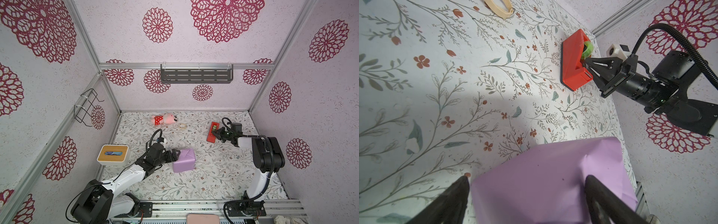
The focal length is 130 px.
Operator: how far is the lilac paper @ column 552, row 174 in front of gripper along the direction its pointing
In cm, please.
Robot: Around 0.6 centimetres to go.
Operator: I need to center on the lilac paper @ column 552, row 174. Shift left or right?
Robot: Right.
